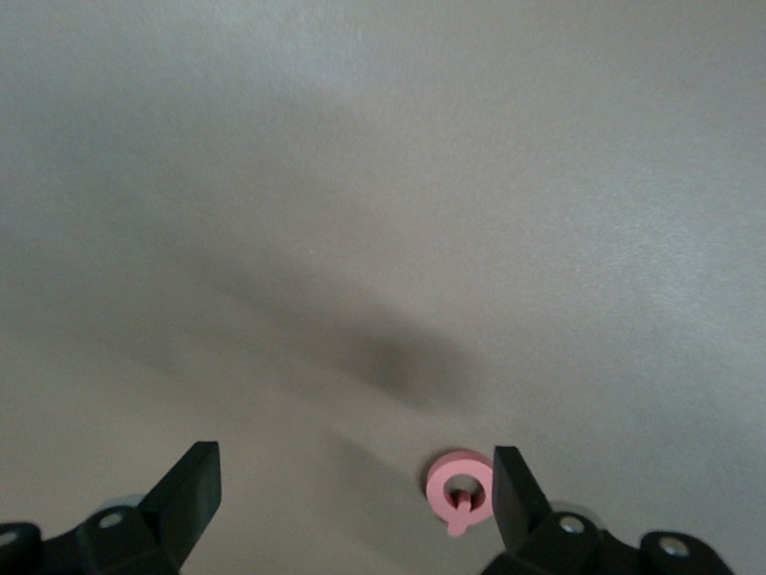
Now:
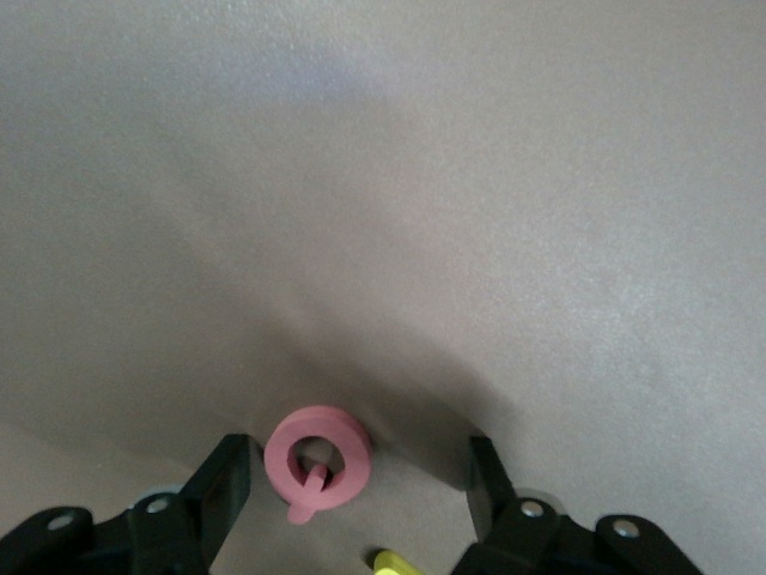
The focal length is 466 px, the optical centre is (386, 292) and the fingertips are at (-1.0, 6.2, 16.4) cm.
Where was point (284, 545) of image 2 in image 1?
[447, 552]
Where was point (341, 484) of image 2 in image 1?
[484, 505]
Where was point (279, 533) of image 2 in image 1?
[442, 544]
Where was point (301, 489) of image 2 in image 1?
[455, 511]
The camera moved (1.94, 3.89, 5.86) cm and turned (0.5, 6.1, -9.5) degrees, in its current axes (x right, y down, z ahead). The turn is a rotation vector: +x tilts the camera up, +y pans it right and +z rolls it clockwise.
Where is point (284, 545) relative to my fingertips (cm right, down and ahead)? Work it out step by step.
Match in image 1: (447, 552)
Lens distortion: small
Without the rotation = (447, 552) rotated by (-0.5, -6.1, 9.5) degrees = (353, 559)
Shift in x = 353 - 284 = 69 px
Pixels from centre = 353 - 386 = -33 px
Depth = (focal length * move right - pixels from centre * move ahead) / shift = (466 * 1.94 - (-33) * 5.86) / 69 = (904.04 - (-193.38)) / 69 = 1097.42 / 69 = 15.9 cm
Right of the camera = (x - centre x) * depth / focal length = (284 - 386) * 15.9 / 466 = -3.5 cm
Down from the camera = (y - centre y) * depth / focal length = (545 - 292) * 15.9 / 466 = 8.6 cm
Offset = (right, down, depth) - fingertips = (-3.5, 8.6, 15.9) - (-1.0, 6.2, 16.4) = (-2.5, 2.4, -0.5) cm
Between the fingers? no
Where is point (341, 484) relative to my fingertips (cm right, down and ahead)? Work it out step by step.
Match in image 1: (484, 505)
Lens distortion: small
Without the rotation = (484, 505) rotated by (-0.5, -6.1, 9.5) degrees = (397, 516)
Shift in x = 397 - 341 = 56 px
Pixels from centre = 397 - 386 = 11 px
Depth = (focal length * move right - pixels from centre * move ahead) / shift = (466 * 1.94 - 11 * 5.86) / 56 = (904.04 - 64.46) / 56 = 839.58 / 56 = 15.0 cm
Right of the camera = (x - centre x) * depth / focal length = (341 - 386) * 15.0 / 466 = -1.4 cm
Down from the camera = (y - centre y) * depth / focal length = (484 - 292) * 15.0 / 466 = 6.2 cm
Offset = (right, down, depth) - fingertips = (-1.4, 6.2, 15.0) - (-1.0, 6.2, 16.4) = (-0.4, 0.0, -1.4) cm
Between the fingers? yes
